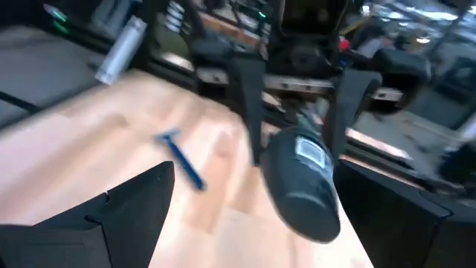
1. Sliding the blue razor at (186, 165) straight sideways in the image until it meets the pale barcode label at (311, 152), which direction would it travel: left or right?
right
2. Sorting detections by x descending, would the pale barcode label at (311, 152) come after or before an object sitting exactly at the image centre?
before
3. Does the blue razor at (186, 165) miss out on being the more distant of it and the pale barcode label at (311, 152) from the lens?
no
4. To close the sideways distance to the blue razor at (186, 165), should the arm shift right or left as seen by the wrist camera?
left
